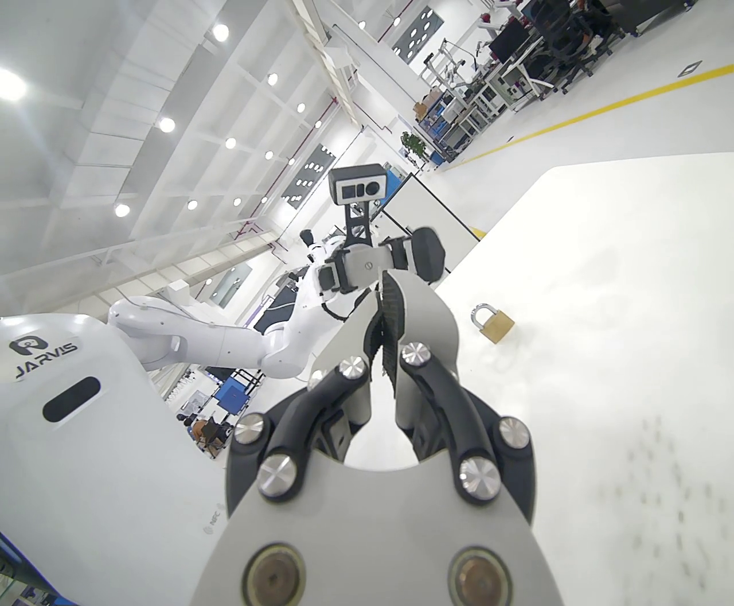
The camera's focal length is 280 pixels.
### I want to know how far the spot at <389, 216> is from the brass padlock located at <492, 322>. I need it in mm.
around 1921 mm

### closer one? the spot at <471, 268> / the brass padlock located at <492, 322>
the brass padlock located at <492, 322>

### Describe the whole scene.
A gripper with its fingers close together reaches over a white tabletop where a brass-coloured padlock lies. To the left is a white robot body marked JARVIS, with another robot arm extending beyond the gripper. The setting is a large, bright indoor workspace with round ceiling lights, desks, chairs and a yellow line on the floor.

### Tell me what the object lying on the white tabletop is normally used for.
It is normally used to lock things such as doors, lockers or boxes shut.

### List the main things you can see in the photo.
There is a gripper, a white robot with an arm, a padlock on a white table, a plant, office chairs, desks and ceiling lights.

